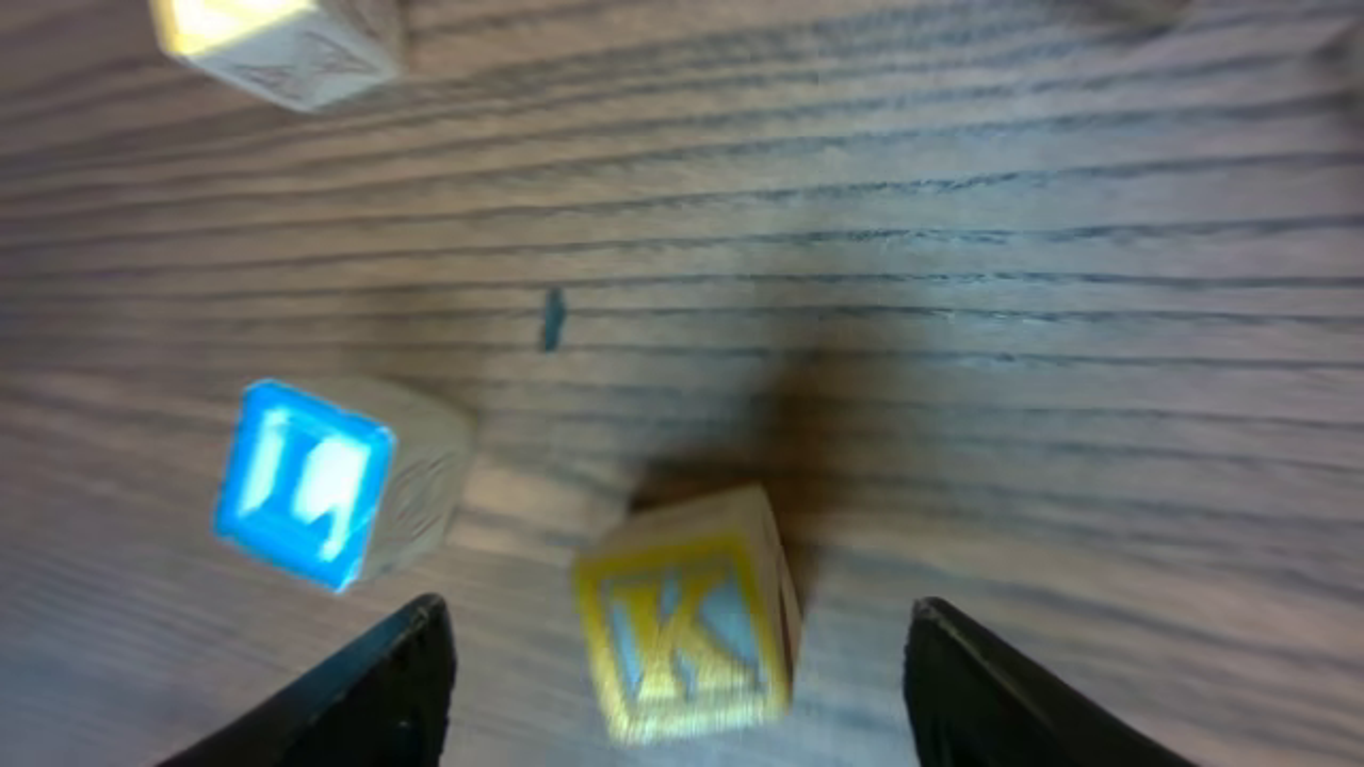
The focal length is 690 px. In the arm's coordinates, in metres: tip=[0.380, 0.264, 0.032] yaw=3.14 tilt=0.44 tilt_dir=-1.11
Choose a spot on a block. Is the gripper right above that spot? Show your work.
Block: at (352, 450)
Where the gripper would land: (689, 607)
Offset right in the image: about -0.060 m
Offset up in the image: about 0.022 m
Image right, in the arm's axes = (cos(yaw), sin(yaw)) = (cos(3.14), sin(3.14)) = (-1.000, 0.002)
Image up, in the arm's axes = (-sin(yaw), cos(yaw)) = (-0.002, -1.000)
Move = offset right * image right + offset up * image up = -0.060 * (-1.000, 0.002) + 0.022 * (-0.002, -1.000) = (0.060, -0.022) m
Target = tip + move = (0.380, 0.264) + (0.060, -0.022) = (0.440, 0.242) m
Length of the move = sqrt(0.060^2 + (-0.022)^2) = 0.064 m
Lined up (within 0.02 m)? 0.064 >= 0.02, so no
